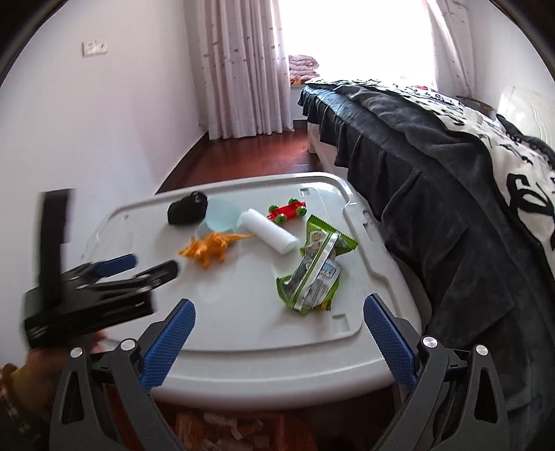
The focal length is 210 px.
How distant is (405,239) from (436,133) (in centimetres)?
17.8

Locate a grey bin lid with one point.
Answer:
[243,325]

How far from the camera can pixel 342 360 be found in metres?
0.204

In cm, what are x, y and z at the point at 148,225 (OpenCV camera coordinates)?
(-28.8, -3.5, 41.1)

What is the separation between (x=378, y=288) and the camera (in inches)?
10.47

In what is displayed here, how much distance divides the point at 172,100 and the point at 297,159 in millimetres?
1033

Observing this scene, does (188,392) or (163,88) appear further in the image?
(163,88)

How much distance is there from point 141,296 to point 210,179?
131.6 cm

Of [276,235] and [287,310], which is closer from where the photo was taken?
[287,310]

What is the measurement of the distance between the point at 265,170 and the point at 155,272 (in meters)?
1.260

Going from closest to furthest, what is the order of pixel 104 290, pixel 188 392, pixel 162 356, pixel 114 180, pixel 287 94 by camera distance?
1. pixel 162 356
2. pixel 104 290
3. pixel 188 392
4. pixel 114 180
5. pixel 287 94

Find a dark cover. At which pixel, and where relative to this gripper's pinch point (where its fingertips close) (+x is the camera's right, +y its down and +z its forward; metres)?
[434, 166], offset (0.220, -0.143, 0.102)

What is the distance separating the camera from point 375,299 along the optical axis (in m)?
0.098

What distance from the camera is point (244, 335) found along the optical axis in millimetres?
237

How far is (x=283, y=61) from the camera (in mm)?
1365

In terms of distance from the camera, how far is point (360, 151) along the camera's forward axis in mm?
439

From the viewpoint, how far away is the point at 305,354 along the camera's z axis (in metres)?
0.215

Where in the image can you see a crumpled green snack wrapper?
(317, 269)

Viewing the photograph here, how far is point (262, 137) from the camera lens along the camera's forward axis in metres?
1.820

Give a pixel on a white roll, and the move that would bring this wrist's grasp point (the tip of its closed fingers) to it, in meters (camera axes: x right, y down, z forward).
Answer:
(269, 230), offset (-0.017, -0.053, 0.212)

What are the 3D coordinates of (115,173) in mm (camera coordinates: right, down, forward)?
(-727, -299, 711)
